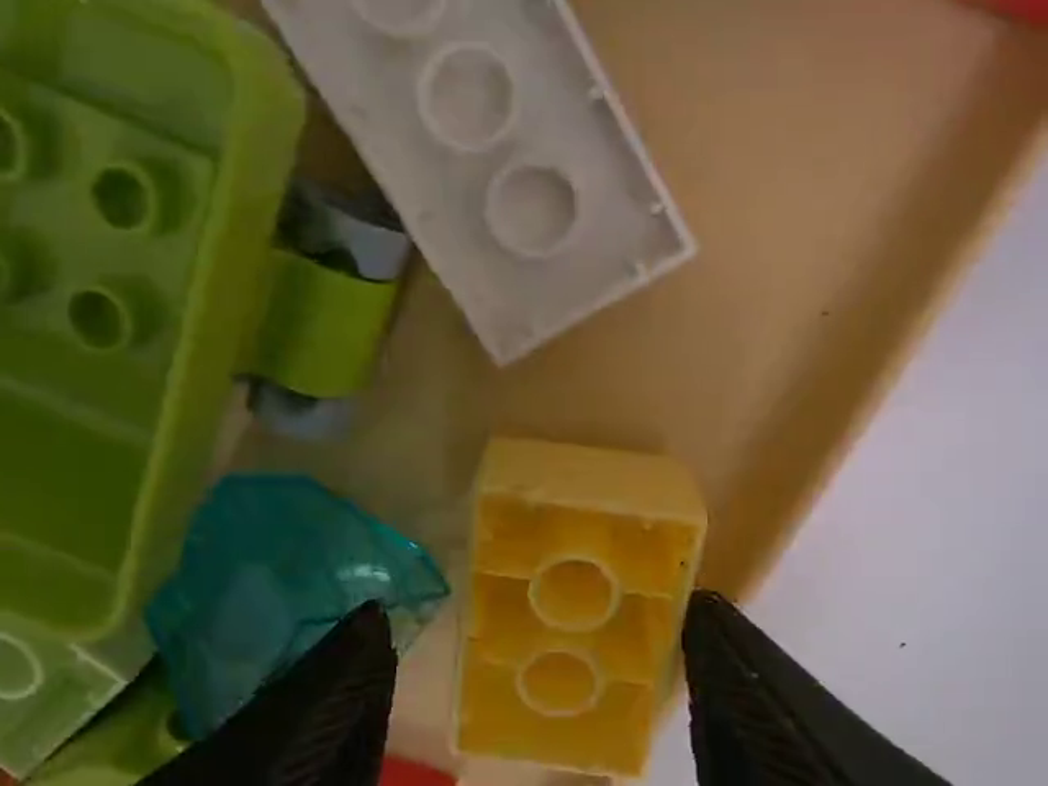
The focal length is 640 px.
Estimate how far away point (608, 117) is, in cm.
8.2
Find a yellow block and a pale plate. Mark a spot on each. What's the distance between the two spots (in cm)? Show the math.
Yellow block: at (575, 641), depth ≈ 9.3 cm
Pale plate: at (490, 148), depth ≈ 8.4 cm
Gap in the image plane ≈ 6.9 cm
Depth gap = 9.3 − 8.4 = 0.9 cm
Total distance = √(gap in the image plane² + depth gap²) = √(6.9² + 0.9²) = 7.0 cm
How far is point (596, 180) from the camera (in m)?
0.09
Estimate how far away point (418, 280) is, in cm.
10.1
